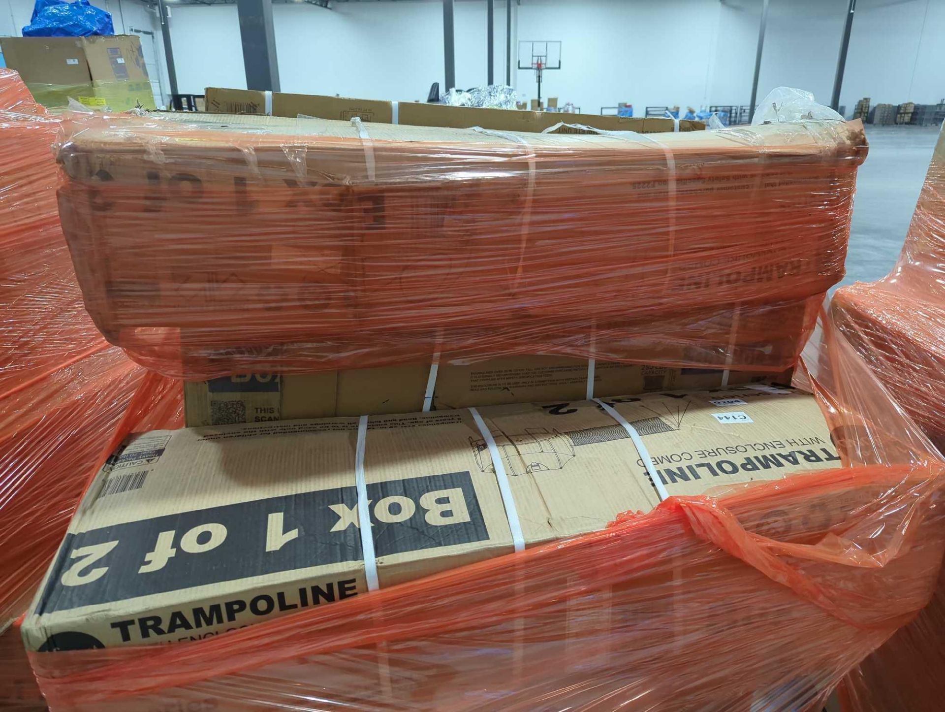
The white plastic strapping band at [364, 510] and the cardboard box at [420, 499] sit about 90 mm from each other.
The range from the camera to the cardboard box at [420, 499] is 1053 mm.
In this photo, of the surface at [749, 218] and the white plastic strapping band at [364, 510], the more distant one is the surface at [749, 218].
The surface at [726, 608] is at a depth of 1088 mm.
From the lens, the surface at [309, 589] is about 924 mm away.
